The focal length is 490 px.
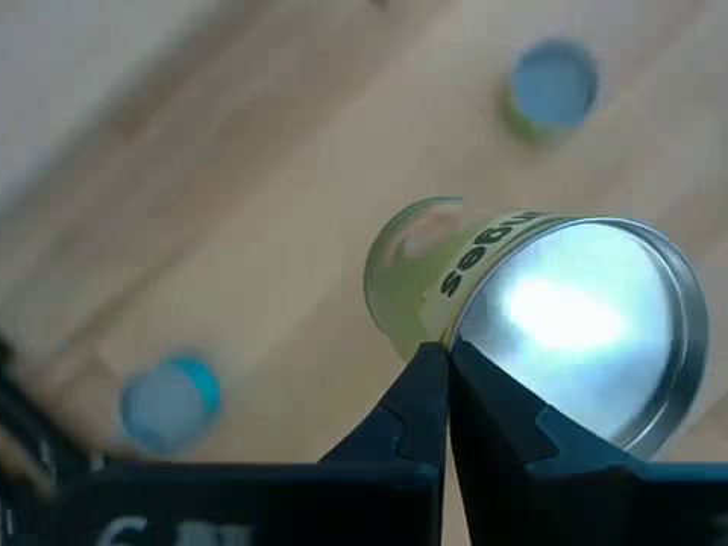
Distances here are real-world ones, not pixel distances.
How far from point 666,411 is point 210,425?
341mm

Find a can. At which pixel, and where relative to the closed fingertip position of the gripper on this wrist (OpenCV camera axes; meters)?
(571, 328), offset (0.039, -0.005, 0.020)

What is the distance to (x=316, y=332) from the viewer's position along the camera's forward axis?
0.390 metres

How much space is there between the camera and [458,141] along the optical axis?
386mm

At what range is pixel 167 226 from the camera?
39.1 centimetres

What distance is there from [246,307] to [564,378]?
0.978 feet

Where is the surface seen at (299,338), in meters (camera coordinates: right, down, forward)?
(-0.050, 0.052, 0.390)

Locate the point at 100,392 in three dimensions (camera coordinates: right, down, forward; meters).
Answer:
(-0.205, 0.093, 0.393)

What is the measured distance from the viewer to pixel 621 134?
383 millimetres

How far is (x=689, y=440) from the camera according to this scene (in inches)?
15.17

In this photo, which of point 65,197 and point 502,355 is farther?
point 65,197

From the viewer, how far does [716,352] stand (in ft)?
1.258

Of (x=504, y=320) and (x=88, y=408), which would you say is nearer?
(x=504, y=320)

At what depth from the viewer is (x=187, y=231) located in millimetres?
391

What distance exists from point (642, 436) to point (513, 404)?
8.4 cm

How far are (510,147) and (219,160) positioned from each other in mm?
229

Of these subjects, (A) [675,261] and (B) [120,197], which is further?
(B) [120,197]

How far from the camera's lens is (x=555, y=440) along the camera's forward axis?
6.2cm
